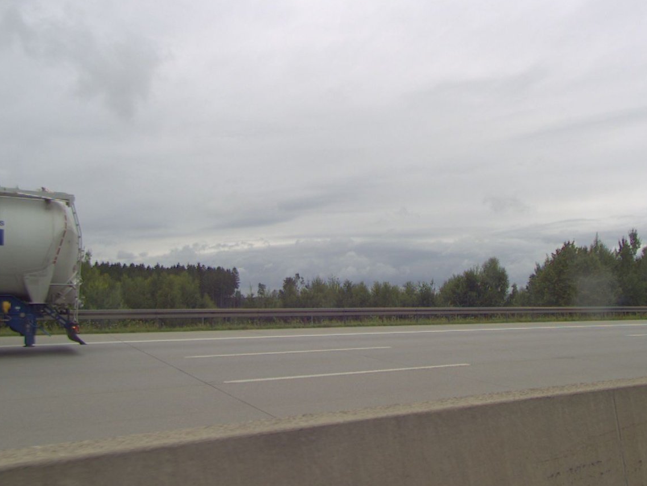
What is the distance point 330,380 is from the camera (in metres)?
9.84

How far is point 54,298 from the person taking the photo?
1327 cm

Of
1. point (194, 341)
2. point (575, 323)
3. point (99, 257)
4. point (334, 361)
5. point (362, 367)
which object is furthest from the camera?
point (575, 323)

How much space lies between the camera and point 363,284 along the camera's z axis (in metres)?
78.2

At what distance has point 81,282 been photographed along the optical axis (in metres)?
13.5

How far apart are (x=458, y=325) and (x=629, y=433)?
20.2 metres

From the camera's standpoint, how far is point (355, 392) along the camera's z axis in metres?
8.91

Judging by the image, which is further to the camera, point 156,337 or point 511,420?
point 156,337

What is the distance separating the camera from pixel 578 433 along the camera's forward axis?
3.11 m

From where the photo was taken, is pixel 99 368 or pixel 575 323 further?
pixel 575 323

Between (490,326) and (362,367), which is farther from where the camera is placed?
(490,326)

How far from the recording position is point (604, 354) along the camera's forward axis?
14600mm

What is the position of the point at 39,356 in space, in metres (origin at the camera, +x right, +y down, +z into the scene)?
(-6.17, 2.38, 11.95)

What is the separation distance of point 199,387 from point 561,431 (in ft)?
22.9

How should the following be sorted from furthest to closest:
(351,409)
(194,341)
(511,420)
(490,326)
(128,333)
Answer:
(490,326) > (128,333) > (194,341) > (511,420) > (351,409)

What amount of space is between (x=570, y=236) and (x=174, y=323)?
114 ft

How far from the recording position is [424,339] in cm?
1702

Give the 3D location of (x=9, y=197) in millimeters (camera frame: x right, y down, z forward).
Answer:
(-7162, -990, 12789)

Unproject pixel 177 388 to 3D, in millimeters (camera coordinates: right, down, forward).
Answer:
(-2355, 2256, 8873)

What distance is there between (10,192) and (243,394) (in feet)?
26.5

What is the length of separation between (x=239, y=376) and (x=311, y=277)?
68910 millimetres

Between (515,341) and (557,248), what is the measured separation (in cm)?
3011

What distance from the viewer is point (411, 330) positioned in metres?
20.4
